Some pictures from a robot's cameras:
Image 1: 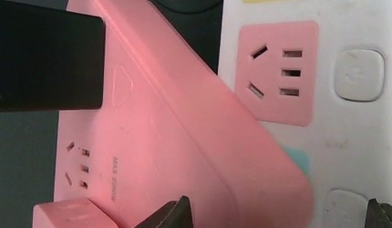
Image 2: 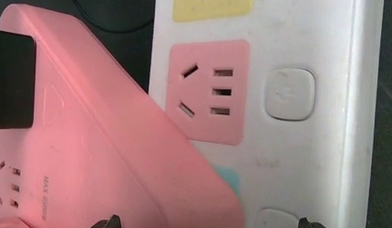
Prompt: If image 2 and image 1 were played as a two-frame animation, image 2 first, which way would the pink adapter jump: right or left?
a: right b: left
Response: a

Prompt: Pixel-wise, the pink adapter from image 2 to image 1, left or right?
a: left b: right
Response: b

